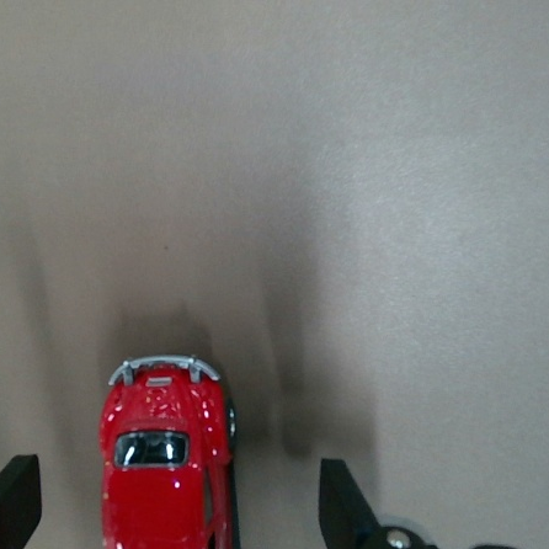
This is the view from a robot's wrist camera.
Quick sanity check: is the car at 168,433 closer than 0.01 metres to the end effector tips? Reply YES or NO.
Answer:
NO
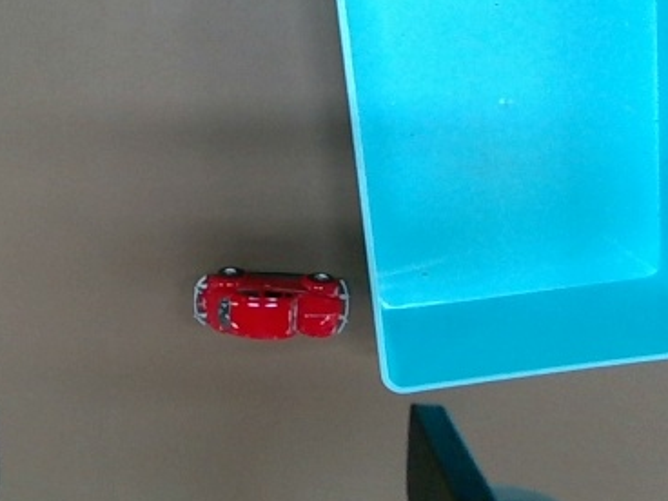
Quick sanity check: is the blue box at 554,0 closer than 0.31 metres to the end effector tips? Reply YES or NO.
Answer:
NO
